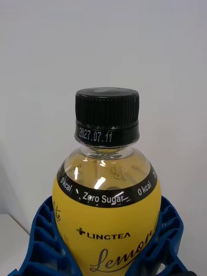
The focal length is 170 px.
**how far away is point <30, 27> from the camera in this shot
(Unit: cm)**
28.4 cm

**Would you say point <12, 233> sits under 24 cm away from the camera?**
no

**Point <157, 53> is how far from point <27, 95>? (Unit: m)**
0.266 m

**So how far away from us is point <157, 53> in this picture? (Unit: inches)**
7.1 in

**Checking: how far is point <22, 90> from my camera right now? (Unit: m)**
0.350 m

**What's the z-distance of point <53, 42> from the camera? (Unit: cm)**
26.4 cm

